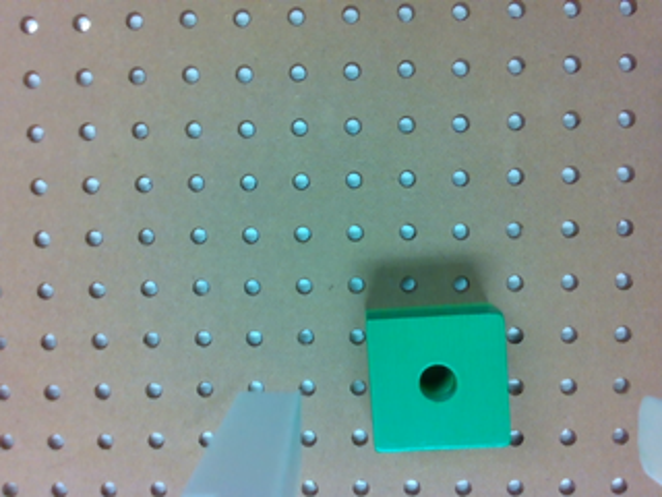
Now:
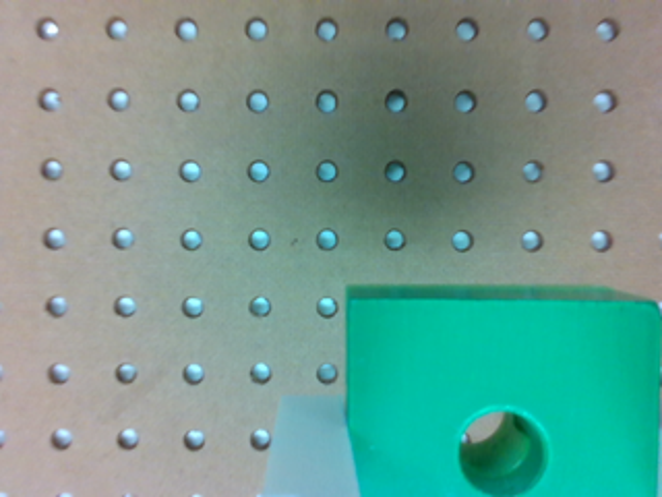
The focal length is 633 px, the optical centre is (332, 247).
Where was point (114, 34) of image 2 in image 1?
[191, 133]
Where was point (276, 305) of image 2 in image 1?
[318, 335]
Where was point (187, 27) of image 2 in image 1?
[246, 127]
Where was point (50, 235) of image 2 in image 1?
[145, 285]
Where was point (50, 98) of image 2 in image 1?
[144, 182]
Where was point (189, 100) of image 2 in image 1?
[249, 181]
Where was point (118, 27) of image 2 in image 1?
[194, 128]
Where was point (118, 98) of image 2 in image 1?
[196, 181]
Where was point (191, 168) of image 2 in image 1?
[251, 232]
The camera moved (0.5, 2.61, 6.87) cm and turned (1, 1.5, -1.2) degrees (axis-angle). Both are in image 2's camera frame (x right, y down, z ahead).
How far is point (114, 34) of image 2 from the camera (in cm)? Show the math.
Same point in image 1: (191, 133)
Lens distortion: small
With the camera's turn undone = (191, 133) rotated by (-1, -1.5, 1.2) degrees = (176, 141)
Disparity in y = 141 − 34 = 107 px
Pixels from centre = 141 − 247 = -106 px
Depth = (focal length × move down − pixels from centre × move ahead) / disparity = (633 × 2.61 − (-106) × 6.87) / 107 = (1652.13 − (-728.22)) / 107 = 2380.35 / 107 = 22.2 cm
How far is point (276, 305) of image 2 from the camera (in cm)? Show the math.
Same point in image 1: (318, 335)
Lens distortion: small
With the camera's turn undone = (318, 335) rotated by (-1, -1.5, 1.2) degrees = (299, 346)
Disparity in y = 346 − 305 = 41 px
Pixels from centre = 346 − 247 = 99 px
Depth = (focal length × move down − pixels from centre × move ahead) / disparity = (633 × 2.61 − 99 × 6.87) / 41 = (1652.13 − 680.13) / 41 = 972 / 41 = 23.7 cm
